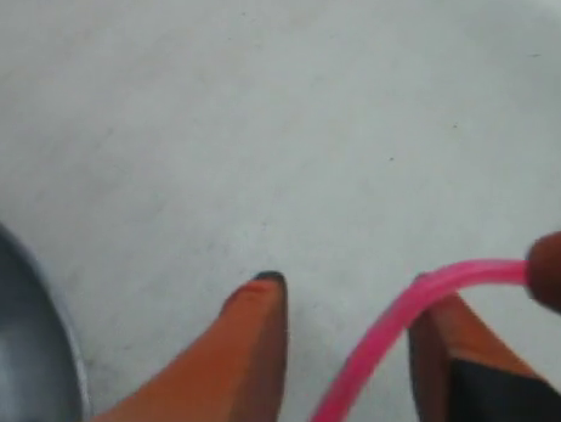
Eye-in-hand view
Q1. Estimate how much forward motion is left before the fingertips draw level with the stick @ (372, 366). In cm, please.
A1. 11.5 centimetres

